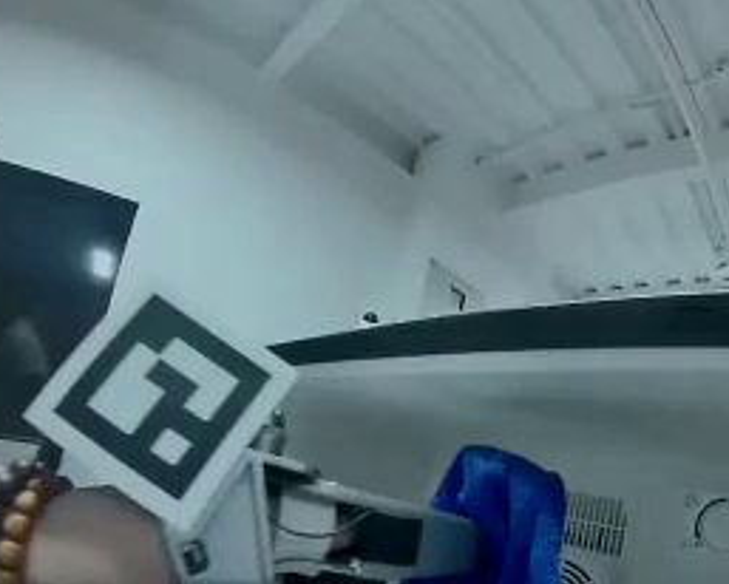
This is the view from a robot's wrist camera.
**I want to know how far the spot at [435, 528] is from the camera. Give it in cm. Tell me briefly.**
15.4 cm or so.

**How much further from the camera does the spot at [509, 361] appear to be than the spot at [120, 517], in cm? Tell me briefly.**
Around 6.0 cm deeper.

**Camera-to-spot at [205, 282] range, in cm? Answer in a sentence.**
It's about 172.8 cm away.

